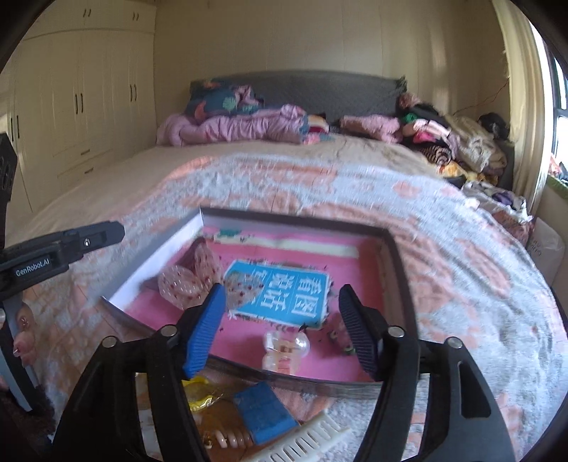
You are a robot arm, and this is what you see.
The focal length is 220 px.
How far off is the surface at (400, 236) from whoever took this picture? -> The depth is 33.2 centimeters.
Range to the surface at (406, 169)? -> Close to 75.0 centimeters.
Find the depth of the surface at (169, 201). -> Its depth is about 46.3 centimeters.
Depth comparison between the surface at (248, 76) and the surface at (285, 380): which is farther? -> Farther: the surface at (248, 76)
What depth does the camera see the surface at (235, 87) at? -> Maybe 137.7 centimeters.
